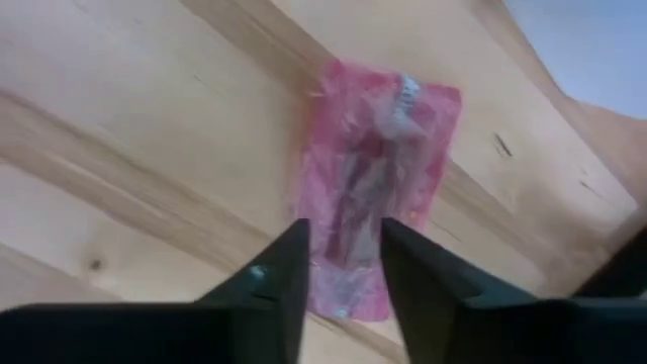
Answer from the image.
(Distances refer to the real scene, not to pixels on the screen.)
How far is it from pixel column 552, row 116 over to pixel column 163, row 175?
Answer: 16 centimetres.
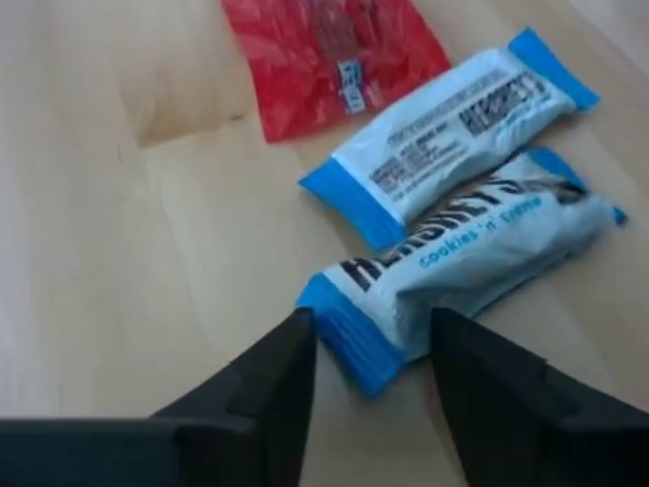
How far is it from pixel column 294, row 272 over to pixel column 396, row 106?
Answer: 6 centimetres.
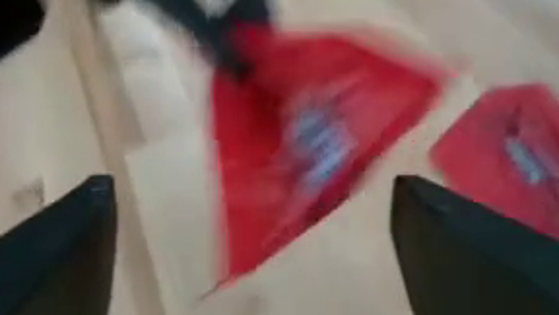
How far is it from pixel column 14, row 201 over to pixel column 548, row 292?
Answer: 29 centimetres.
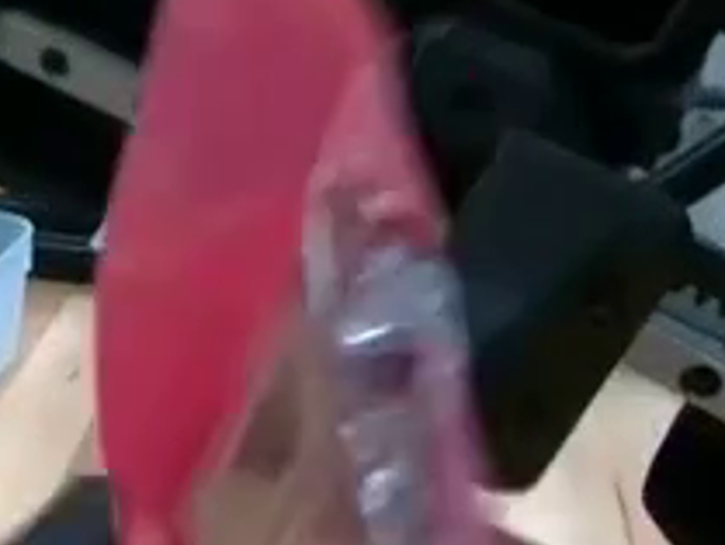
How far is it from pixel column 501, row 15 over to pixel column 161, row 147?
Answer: 12 centimetres.
